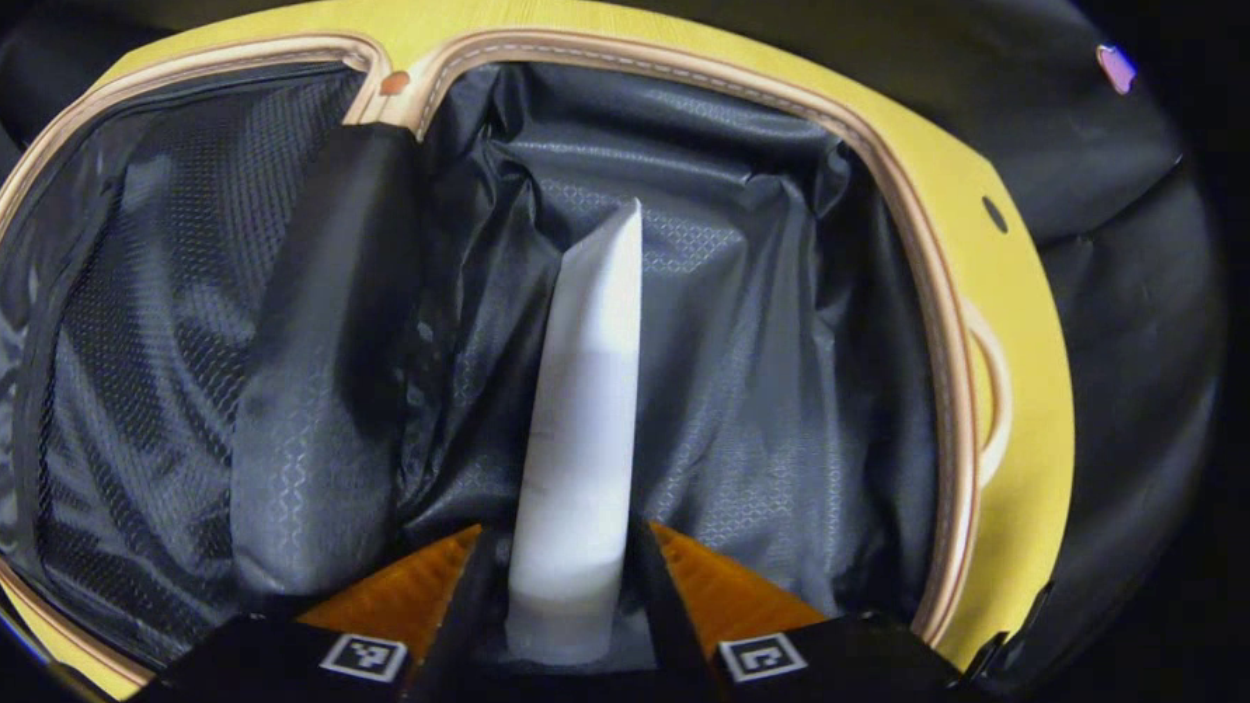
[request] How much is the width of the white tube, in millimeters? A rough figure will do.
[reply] Just about 32 millimeters.
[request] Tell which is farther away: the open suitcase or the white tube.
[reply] The open suitcase.
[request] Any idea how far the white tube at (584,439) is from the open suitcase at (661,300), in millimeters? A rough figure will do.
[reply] That's roughly 82 millimeters.
